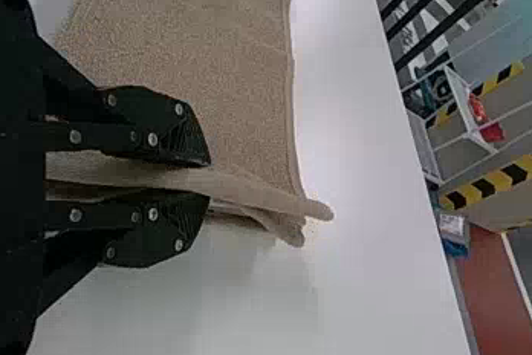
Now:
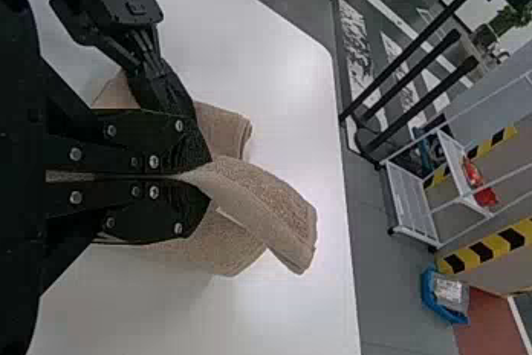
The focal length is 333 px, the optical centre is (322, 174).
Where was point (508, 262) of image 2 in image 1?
[509, 197]
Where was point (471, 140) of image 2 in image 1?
[475, 78]
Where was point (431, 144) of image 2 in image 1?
[433, 84]
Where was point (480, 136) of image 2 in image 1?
[485, 74]
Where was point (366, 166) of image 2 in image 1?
hidden
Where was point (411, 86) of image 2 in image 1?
[411, 26]
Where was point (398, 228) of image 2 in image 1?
hidden
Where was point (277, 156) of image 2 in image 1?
[336, 46]
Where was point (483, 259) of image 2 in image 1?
[485, 194]
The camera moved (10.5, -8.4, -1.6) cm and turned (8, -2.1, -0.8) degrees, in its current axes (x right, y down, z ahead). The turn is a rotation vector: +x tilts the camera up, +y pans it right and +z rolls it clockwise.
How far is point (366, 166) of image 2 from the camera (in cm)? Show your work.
Same point in image 1: hidden, so can't triangulate
Depth by eye ≈ 227.8 cm
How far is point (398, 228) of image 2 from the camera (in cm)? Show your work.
Same point in image 1: hidden, so can't triangulate
Depth by eye ≈ 196.7 cm
